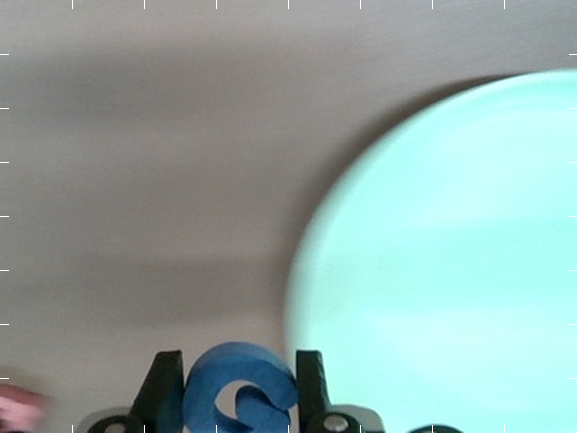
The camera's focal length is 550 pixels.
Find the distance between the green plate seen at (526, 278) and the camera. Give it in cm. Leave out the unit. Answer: 24.3
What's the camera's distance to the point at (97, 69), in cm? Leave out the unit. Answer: 22.1
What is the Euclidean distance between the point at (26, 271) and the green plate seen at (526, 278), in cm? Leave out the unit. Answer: 22.2
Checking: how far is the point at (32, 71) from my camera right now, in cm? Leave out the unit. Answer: 22.1
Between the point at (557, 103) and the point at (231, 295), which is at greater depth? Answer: point at (231, 295)
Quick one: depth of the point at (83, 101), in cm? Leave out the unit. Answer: 22.5
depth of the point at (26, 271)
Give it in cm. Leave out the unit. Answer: 24.9
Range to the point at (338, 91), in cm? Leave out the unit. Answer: 22.2
